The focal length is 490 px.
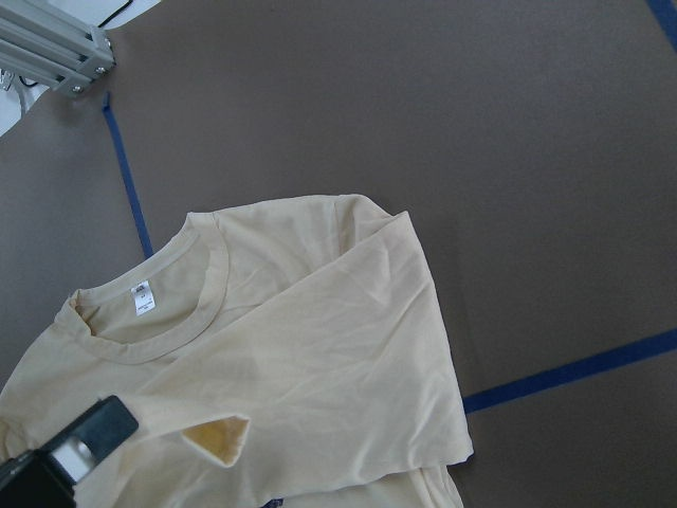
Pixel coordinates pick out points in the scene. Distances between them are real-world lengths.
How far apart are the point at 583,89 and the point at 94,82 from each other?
41.9 centimetres

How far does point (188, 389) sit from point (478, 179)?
26.7 cm

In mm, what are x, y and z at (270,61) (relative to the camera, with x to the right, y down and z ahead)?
(-54, -149, 382)

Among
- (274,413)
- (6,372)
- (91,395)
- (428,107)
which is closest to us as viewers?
(428,107)

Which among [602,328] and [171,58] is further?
[171,58]

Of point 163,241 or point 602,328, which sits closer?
point 602,328

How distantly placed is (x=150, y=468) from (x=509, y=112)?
378 mm

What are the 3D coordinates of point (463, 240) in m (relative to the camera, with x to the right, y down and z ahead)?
(0.078, -0.007, 0.310)

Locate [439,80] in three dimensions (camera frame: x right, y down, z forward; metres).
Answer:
(0.066, -0.113, 0.323)

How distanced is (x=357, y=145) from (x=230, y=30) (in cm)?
15.7

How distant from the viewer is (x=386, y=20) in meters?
0.342

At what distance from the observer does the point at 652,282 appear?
0.865ft

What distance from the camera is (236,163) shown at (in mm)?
390

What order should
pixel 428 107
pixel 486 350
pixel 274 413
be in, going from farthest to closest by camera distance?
1. pixel 274 413
2. pixel 428 107
3. pixel 486 350

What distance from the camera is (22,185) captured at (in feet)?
1.653

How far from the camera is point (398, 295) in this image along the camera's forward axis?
1.017ft

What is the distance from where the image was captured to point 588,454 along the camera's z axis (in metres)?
0.271

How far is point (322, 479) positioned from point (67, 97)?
0.427m

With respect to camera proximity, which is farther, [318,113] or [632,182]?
[318,113]

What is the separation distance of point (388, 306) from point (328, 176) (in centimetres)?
10.7

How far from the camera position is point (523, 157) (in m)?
0.297

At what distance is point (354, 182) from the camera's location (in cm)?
34.5

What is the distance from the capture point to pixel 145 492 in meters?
0.395
